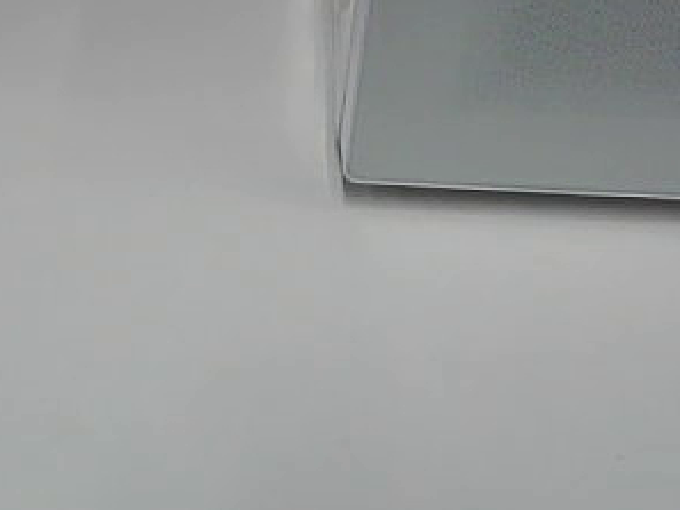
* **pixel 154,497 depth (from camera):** 15.9 inches.
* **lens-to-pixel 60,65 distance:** 22.9 inches.
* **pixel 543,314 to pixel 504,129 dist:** 3.1 inches.
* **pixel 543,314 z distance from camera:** 19.0 inches.
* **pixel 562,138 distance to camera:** 19.4 inches.
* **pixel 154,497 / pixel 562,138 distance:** 9.0 inches.
